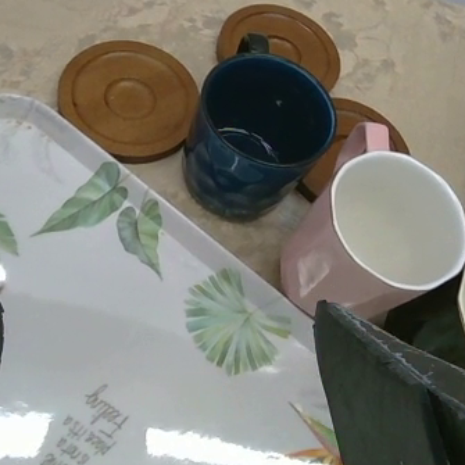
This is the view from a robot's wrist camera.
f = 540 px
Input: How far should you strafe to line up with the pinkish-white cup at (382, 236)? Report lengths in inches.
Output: Right by 5.1 in.
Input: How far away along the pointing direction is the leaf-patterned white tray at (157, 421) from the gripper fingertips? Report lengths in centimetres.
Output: 4.7 cm.
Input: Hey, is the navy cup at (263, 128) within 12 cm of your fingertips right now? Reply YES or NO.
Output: NO.
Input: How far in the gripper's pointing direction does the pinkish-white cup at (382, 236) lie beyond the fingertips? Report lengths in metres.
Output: 0.134 m.
